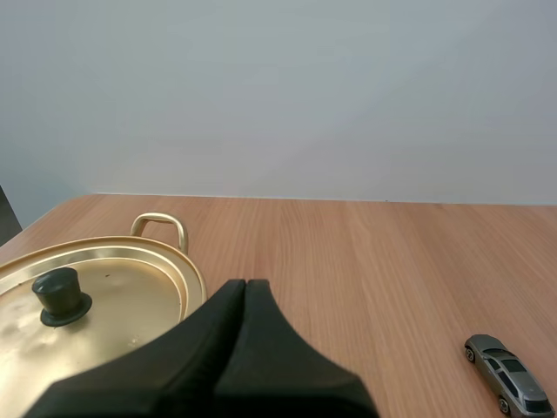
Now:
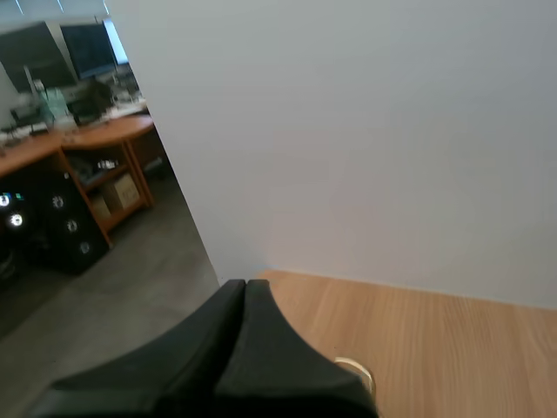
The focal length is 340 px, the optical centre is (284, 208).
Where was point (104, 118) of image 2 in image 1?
out of view
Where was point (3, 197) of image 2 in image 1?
out of view
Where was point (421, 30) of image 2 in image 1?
out of view
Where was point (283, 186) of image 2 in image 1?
[94, 69]
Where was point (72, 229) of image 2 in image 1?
out of view
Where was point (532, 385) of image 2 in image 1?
[357, 250]
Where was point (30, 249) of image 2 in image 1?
out of view
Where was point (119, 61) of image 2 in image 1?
out of view
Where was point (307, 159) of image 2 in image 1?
[121, 28]
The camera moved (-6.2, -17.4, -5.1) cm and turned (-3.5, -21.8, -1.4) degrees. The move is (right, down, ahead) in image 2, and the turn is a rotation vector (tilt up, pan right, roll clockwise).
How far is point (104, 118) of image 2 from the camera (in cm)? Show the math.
In image 1: out of view, so can't triangulate
Depth ≈ 209.4 cm
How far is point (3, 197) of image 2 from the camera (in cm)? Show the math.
In image 1: out of view, so can't triangulate
Depth ≈ 180.7 cm
